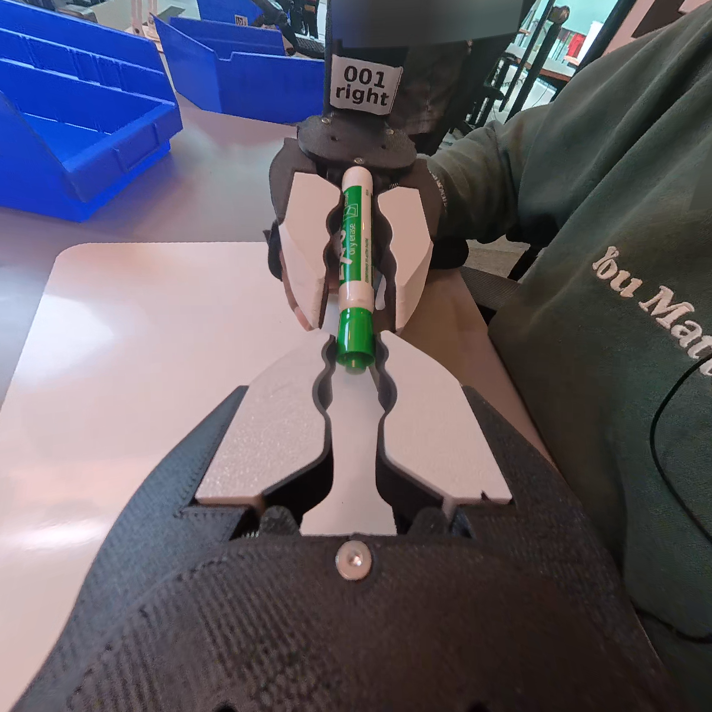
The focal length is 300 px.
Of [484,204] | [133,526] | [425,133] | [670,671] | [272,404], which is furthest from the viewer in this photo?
[425,133]

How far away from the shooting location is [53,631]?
0.424ft

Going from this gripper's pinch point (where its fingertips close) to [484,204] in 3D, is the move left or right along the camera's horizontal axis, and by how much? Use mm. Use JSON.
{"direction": "right", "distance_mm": 152}

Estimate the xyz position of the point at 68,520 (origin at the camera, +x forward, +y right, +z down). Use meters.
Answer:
(0.152, -0.146, 0.084)

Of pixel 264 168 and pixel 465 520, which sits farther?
pixel 264 168

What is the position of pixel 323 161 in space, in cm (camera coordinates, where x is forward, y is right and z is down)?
(17.2, -1.8, -11.2)

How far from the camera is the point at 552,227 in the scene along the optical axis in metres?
0.336

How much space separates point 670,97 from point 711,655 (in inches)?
13.80

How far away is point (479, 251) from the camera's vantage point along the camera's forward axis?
5.428 feet

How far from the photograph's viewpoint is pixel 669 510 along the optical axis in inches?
6.48

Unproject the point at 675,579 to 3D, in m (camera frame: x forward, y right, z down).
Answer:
(0.161, 0.172, 0.120)

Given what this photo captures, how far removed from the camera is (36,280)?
9.24 inches

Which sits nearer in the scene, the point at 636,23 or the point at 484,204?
the point at 484,204

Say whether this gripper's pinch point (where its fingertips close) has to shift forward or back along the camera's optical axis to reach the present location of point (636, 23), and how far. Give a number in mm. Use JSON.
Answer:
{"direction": "forward", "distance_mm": 325}

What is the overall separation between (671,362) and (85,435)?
0.345 meters

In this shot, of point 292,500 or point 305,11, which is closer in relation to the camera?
point 292,500

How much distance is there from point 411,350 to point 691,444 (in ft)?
0.566

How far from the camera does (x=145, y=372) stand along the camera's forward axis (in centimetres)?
20.7

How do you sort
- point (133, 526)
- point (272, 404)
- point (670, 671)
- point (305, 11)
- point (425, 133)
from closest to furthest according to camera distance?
point (133, 526)
point (272, 404)
point (670, 671)
point (425, 133)
point (305, 11)

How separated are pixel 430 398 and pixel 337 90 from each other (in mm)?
196

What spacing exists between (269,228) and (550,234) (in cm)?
32.5

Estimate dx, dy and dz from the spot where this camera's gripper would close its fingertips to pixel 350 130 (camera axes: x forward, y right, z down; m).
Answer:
(0.041, -0.003, -0.131)

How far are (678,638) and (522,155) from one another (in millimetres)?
419

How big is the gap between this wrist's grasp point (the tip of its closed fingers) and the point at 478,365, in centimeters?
17.4

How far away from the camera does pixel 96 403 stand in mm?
188

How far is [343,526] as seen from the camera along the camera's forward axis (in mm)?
174

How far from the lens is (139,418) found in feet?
0.618
